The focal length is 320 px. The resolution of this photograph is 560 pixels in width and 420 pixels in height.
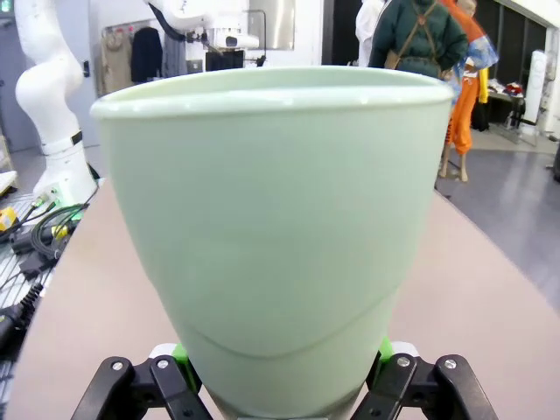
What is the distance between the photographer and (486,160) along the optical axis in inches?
122.97

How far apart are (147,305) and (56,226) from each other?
0.510 meters

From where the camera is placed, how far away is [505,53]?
4.025 m

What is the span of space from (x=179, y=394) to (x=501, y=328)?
0.328 m

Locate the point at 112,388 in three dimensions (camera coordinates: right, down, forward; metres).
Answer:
(-0.050, 0.050, 0.075)

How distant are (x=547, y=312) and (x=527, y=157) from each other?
454.2 centimetres

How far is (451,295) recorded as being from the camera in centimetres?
31.0

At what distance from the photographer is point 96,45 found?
9.753ft

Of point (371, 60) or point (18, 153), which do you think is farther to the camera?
point (18, 153)

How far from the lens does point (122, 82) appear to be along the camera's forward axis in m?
3.286

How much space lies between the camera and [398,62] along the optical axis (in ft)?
5.148

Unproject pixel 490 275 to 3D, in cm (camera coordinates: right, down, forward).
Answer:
(26.3, 6.8, 33.4)

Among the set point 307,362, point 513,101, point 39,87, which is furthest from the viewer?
point 513,101

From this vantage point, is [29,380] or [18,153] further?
[18,153]

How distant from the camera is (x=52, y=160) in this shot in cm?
64.2

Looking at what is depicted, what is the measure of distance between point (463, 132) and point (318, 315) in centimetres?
288.2

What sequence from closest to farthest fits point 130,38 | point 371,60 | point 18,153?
point 371,60
point 130,38
point 18,153

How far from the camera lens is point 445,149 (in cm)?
256.5

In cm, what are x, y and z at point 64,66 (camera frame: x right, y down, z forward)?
(-52.2, -37.3, 56.7)

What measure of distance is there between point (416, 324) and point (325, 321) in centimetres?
26.1

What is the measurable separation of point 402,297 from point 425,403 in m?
0.242

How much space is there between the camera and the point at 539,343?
23.8 cm

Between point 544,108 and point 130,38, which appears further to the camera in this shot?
point 544,108
